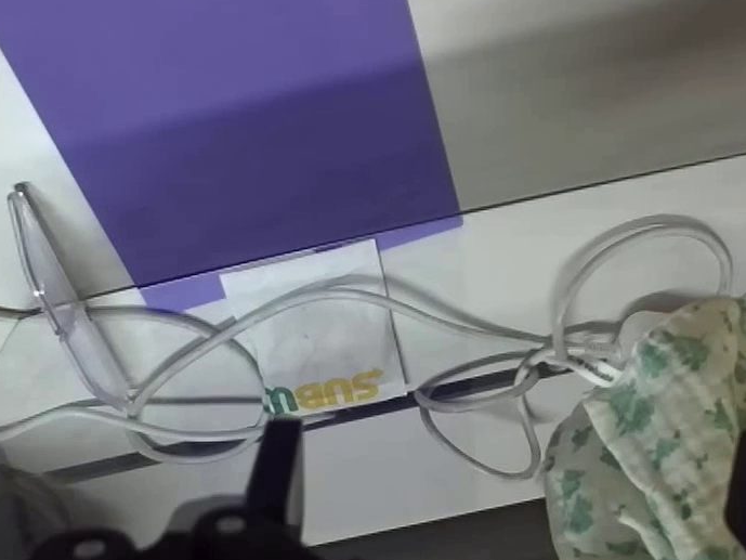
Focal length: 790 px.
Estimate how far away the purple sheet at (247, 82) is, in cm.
54.7
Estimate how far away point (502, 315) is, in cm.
67.3
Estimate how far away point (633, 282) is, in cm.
66.6
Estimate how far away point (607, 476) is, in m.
0.303
